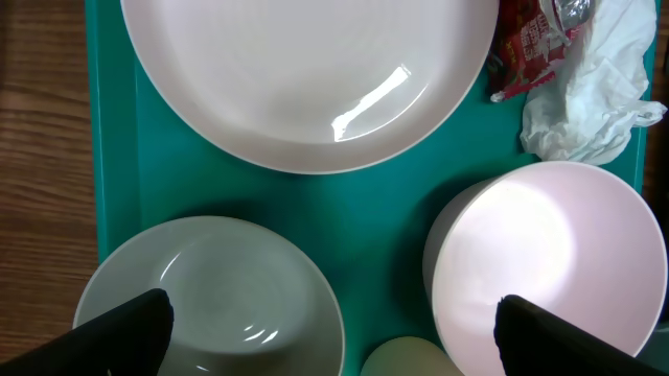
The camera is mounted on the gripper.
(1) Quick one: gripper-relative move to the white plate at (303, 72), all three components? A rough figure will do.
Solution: 17 mm to the left, then 48 mm up, then 124 mm forward
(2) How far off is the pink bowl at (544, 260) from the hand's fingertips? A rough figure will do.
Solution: 171 mm
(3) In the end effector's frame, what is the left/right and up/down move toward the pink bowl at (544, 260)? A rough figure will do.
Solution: 129 mm to the right, then 58 mm down
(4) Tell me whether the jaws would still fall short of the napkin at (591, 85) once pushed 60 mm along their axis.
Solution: yes
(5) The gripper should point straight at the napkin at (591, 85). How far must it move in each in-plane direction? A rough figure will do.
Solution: 126 mm to the right, then 45 mm up
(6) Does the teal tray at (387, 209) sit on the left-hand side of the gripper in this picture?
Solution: no
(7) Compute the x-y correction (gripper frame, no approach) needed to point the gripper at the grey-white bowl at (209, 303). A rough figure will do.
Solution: 71 mm to the left, then 71 mm down
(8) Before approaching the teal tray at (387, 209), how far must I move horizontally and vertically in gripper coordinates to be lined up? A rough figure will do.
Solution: 31 mm to the right, then 26 mm down
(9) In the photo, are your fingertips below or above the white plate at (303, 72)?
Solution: below
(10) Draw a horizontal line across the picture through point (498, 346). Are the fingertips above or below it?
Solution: above
